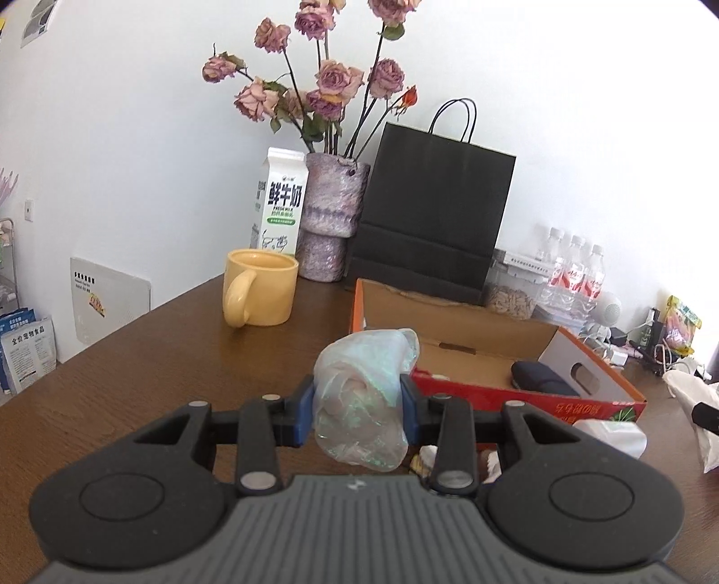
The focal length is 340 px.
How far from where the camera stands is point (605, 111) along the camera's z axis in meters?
0.55

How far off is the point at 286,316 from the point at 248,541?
1.335ft

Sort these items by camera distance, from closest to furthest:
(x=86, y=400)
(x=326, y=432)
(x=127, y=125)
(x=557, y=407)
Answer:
1. (x=326, y=432)
2. (x=86, y=400)
3. (x=557, y=407)
4. (x=127, y=125)

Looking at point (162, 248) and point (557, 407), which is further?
point (162, 248)

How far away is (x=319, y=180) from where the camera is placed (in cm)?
57.9

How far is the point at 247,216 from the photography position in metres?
0.74

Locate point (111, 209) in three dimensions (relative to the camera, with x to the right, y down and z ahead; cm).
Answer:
(-73.7, -27.2, 78.2)

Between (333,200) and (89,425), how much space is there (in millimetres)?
518

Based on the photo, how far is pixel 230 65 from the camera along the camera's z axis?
0.48 m

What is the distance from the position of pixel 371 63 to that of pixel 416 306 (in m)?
0.55

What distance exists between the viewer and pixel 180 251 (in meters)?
0.79

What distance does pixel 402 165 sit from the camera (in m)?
0.57

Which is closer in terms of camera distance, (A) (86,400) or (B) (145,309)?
(A) (86,400)

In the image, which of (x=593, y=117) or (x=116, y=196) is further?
(x=116, y=196)

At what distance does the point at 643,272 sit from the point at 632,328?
0.518 feet

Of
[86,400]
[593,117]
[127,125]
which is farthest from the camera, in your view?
[127,125]

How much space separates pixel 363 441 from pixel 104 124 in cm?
114.7

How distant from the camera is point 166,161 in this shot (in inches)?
28.42

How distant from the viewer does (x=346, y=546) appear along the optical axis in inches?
1.67

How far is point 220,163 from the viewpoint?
2.327ft

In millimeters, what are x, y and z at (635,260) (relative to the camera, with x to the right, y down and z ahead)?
(715, -103, 641)

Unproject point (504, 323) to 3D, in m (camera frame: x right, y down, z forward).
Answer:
(0.217, 0.035, 0.462)

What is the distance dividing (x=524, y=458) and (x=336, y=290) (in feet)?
1.84
